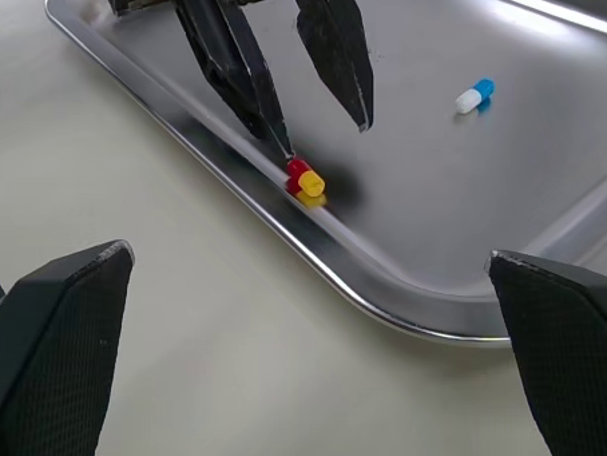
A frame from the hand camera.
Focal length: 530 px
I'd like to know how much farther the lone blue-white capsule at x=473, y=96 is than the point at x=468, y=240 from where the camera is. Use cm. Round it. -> 4 centimeters
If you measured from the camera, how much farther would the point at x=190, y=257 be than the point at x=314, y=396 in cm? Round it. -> 4 centimeters
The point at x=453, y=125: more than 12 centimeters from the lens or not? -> yes
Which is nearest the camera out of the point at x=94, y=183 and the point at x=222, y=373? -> the point at x=222, y=373
